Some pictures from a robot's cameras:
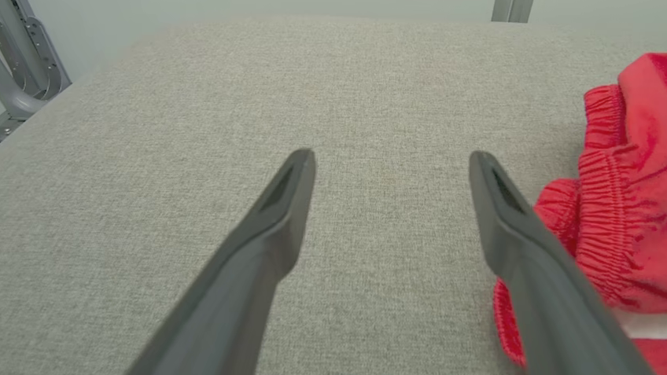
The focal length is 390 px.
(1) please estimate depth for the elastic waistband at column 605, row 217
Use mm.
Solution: 145 millimeters
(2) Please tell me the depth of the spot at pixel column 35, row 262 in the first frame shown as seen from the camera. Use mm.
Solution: 222 millimeters
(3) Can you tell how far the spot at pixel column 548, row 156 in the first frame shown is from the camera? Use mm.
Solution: 239 millimeters
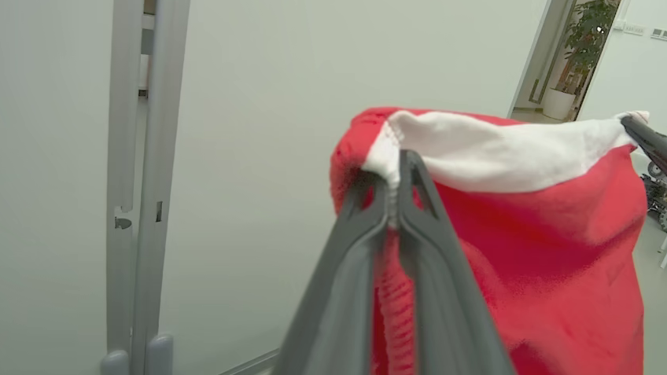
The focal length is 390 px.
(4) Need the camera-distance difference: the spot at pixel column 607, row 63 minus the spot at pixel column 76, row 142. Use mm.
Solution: 2511 millimeters
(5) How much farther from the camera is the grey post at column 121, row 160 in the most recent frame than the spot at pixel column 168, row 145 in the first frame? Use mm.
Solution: 261 millimeters
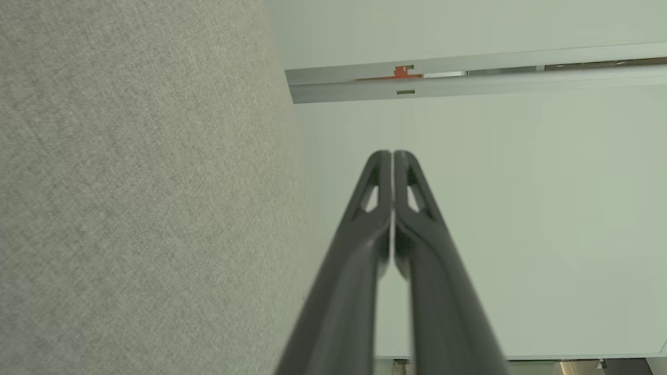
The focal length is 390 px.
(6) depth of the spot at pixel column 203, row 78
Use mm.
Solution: 259 millimeters
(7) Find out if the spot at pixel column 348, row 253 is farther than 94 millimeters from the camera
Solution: no
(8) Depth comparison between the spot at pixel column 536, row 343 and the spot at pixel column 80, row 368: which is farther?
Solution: the spot at pixel column 536, row 343
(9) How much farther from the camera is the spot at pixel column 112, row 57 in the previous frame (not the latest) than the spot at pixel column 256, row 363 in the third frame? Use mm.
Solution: 131 millimeters
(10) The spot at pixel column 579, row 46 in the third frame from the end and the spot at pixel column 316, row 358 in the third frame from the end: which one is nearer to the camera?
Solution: the spot at pixel column 316, row 358 in the third frame from the end
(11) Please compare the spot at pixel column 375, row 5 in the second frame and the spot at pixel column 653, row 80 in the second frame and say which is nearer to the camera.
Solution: the spot at pixel column 375, row 5 in the second frame
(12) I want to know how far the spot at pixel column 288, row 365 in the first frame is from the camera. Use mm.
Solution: 178 millimeters
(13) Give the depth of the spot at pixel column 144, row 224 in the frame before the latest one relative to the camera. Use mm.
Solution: 609 millimeters
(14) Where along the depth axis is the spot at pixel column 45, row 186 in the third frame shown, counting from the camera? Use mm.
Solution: 162 millimeters
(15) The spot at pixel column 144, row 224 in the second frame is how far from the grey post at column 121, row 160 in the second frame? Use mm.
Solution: 113 millimeters
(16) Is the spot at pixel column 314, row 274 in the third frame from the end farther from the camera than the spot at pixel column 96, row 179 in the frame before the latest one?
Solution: no
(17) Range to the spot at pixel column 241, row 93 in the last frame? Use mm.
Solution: 309 millimeters
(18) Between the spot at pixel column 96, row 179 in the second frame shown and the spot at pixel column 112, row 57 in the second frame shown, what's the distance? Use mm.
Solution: 168 millimeters
